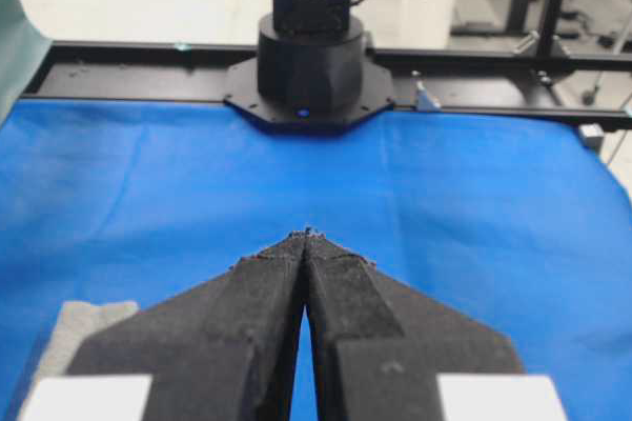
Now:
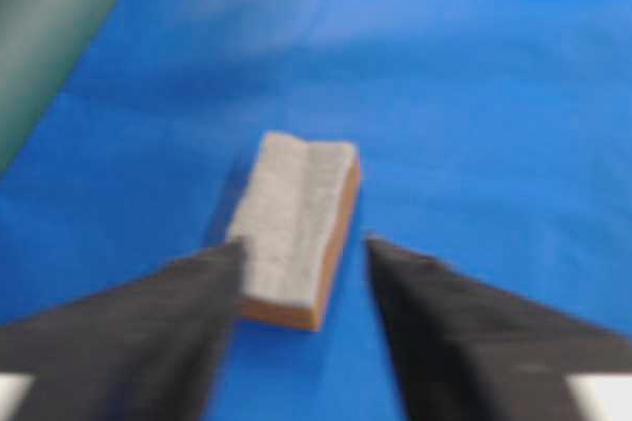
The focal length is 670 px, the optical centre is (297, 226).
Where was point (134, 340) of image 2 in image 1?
on the gripper
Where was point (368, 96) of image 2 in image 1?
[151, 274]
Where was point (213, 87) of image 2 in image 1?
[22, 278]
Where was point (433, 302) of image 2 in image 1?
on the gripper
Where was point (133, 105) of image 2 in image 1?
out of view
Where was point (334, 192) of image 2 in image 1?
hidden
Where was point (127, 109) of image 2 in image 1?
out of view
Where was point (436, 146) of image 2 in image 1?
hidden
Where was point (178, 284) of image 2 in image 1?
on the gripper
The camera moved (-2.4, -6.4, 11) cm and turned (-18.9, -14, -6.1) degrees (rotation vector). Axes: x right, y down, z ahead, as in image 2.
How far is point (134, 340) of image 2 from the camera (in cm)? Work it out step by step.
In image 1: it moves with the camera, so can't triangulate
Depth ≈ 8.3 cm
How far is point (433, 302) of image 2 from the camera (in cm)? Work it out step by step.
In image 1: it moves with the camera, so can't triangulate
Depth ≈ 9.9 cm
